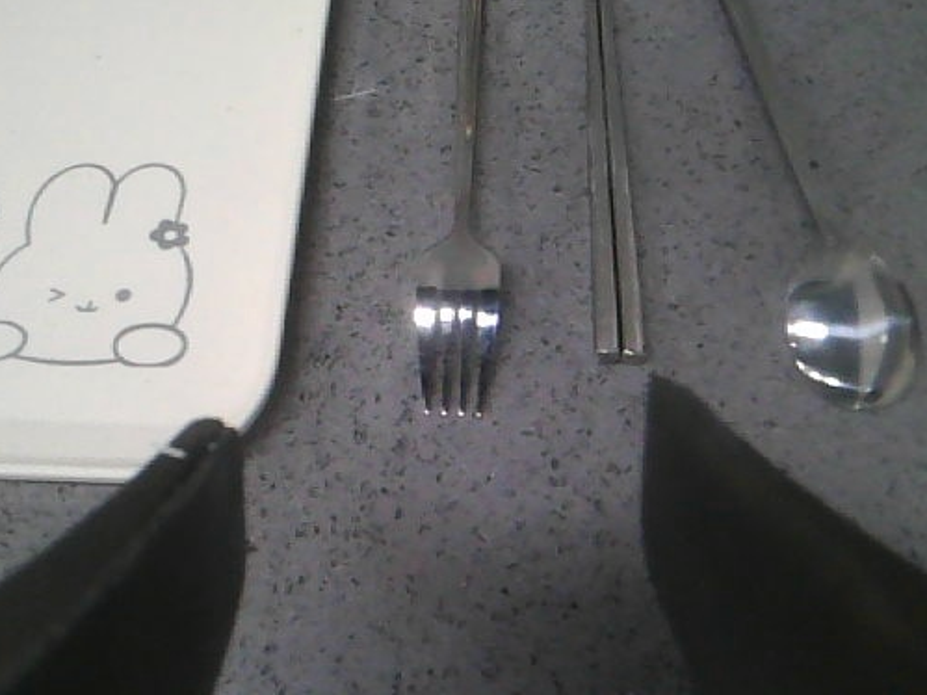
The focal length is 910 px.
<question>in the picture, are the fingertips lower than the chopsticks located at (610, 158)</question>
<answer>Yes</answer>
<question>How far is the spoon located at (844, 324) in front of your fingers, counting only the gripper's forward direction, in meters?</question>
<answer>0.138 m</answer>
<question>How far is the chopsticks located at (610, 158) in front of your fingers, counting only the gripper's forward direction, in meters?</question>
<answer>0.186 m</answer>
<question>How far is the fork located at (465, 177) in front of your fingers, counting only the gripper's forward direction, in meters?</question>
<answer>0.180 m</answer>
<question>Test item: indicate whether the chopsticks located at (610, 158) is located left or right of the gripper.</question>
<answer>Right</answer>
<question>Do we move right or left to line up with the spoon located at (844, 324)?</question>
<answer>Right</answer>
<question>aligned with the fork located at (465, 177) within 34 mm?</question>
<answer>Yes</answer>
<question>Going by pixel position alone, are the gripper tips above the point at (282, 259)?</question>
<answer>No</answer>
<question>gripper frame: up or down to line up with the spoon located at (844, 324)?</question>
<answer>Down</answer>
